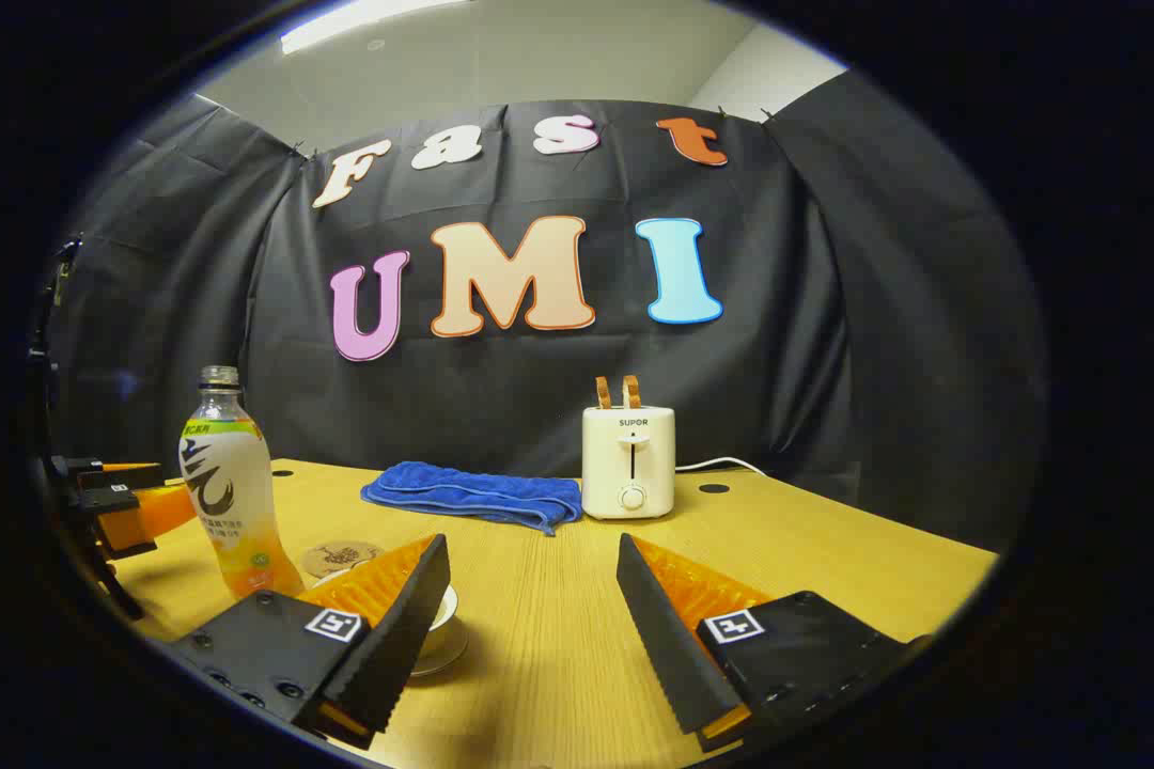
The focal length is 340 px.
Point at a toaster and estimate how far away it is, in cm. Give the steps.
Location: (629, 463)
Edge pixels: (581, 462), (674, 462)
Apparent size = 674 - 581 = 93 px
True size ≈ 12.0 cm
Depth = focal length * true size / apparent size = 340 * 12.0 / 93 = 43.9 cm
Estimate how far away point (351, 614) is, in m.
0.065
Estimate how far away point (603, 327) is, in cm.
72.7
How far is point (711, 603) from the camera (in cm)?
8.0
